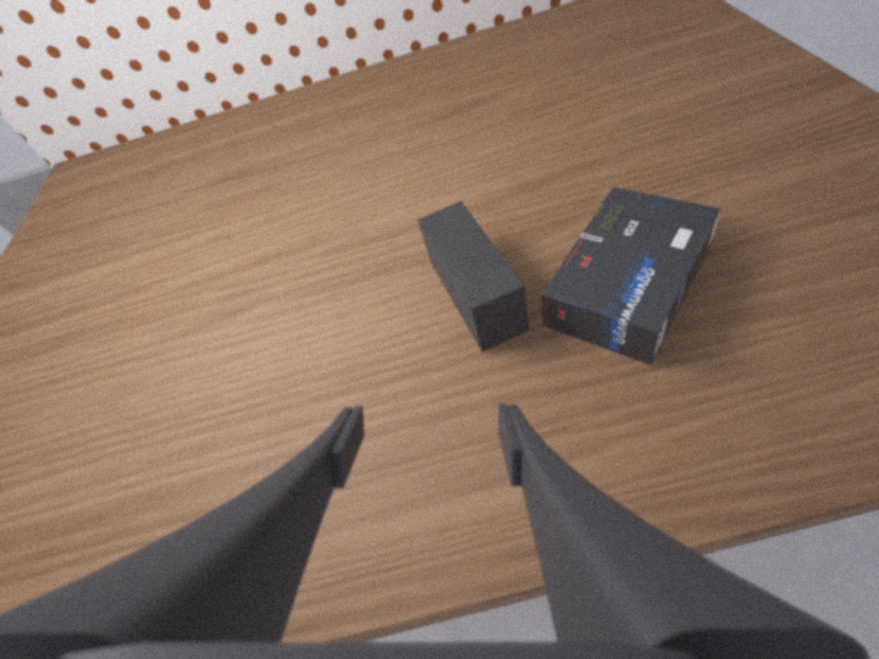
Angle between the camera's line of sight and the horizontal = 50°
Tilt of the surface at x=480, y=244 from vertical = 90°
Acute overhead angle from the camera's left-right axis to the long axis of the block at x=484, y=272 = 69°
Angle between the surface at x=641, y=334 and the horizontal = 90°
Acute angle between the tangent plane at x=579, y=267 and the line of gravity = 90°
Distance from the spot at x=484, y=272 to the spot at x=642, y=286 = 0.137 meters
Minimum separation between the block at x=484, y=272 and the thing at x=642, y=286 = 0.015 meters
